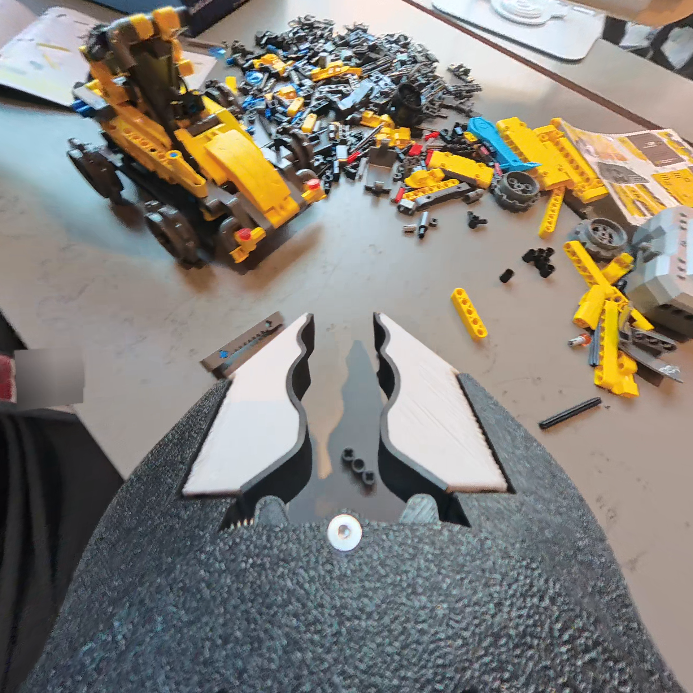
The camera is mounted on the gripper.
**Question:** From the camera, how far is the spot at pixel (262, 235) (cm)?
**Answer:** Roughly 18.8 cm.

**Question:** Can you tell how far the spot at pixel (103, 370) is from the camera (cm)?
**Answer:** About 16.8 cm.

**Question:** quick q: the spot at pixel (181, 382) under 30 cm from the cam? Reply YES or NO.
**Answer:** YES

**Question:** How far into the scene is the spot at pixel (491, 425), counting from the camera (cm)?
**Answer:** Roughly 7.8 cm from the viewpoint.

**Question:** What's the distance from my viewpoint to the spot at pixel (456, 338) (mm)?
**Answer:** 199 mm.

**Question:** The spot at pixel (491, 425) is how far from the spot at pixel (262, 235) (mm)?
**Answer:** roughly 171 mm

